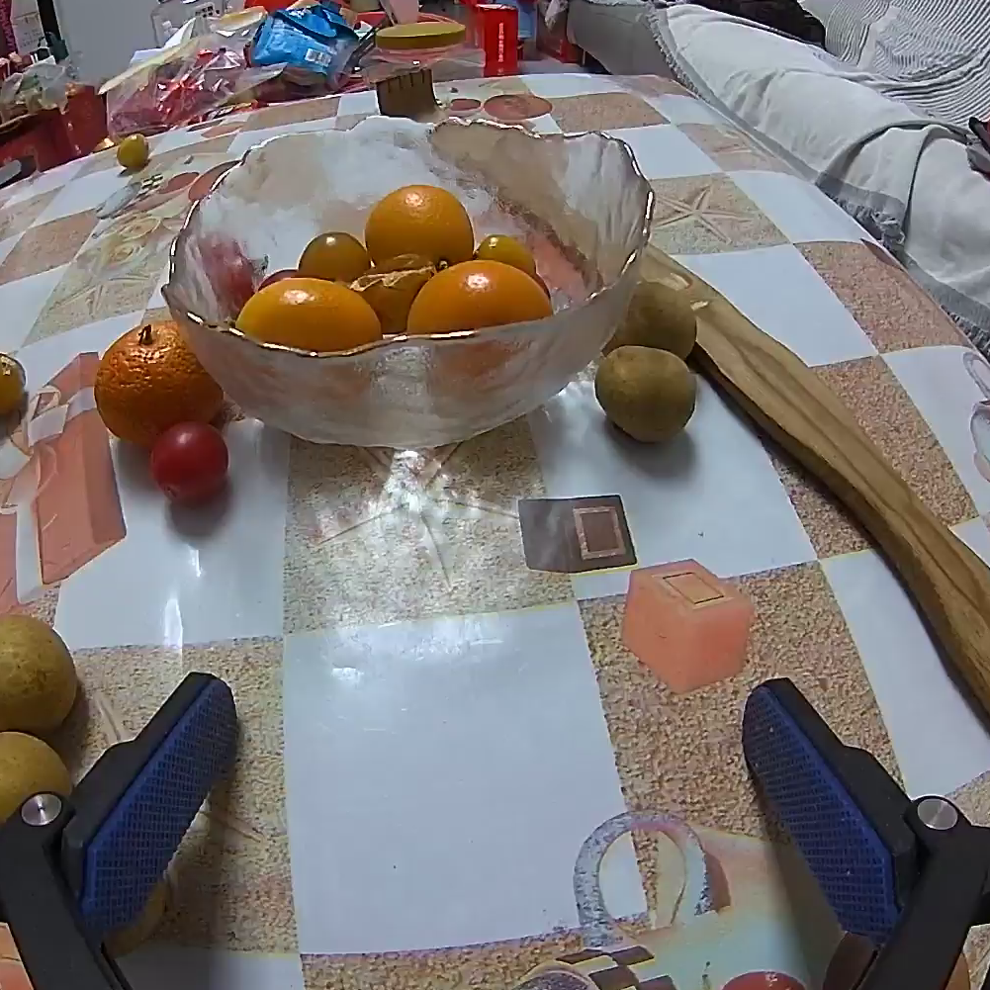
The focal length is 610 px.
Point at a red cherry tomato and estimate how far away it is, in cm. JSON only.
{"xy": [192, 452], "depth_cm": 13.3}
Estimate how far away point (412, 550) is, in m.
0.135
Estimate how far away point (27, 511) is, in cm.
14.1
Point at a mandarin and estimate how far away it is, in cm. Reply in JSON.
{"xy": [483, 292], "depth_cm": 13.7}
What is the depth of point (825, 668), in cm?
11.6
